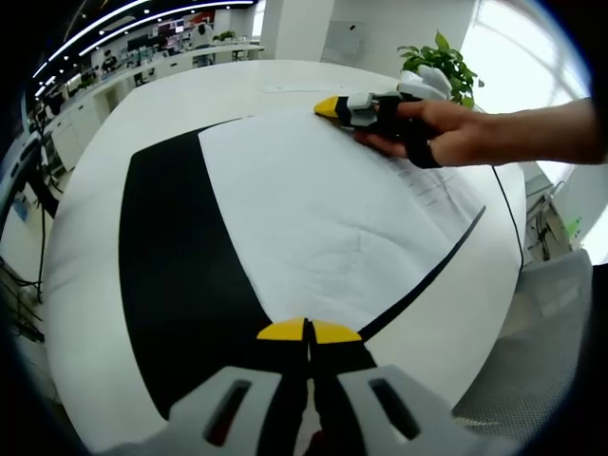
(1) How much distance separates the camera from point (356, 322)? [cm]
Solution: 12.3 centimeters
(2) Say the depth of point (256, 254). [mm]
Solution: 143 millimeters
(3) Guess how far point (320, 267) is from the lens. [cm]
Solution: 14.3 centimeters
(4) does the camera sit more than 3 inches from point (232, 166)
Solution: yes
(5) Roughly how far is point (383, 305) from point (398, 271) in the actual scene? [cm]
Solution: 3.2 centimeters
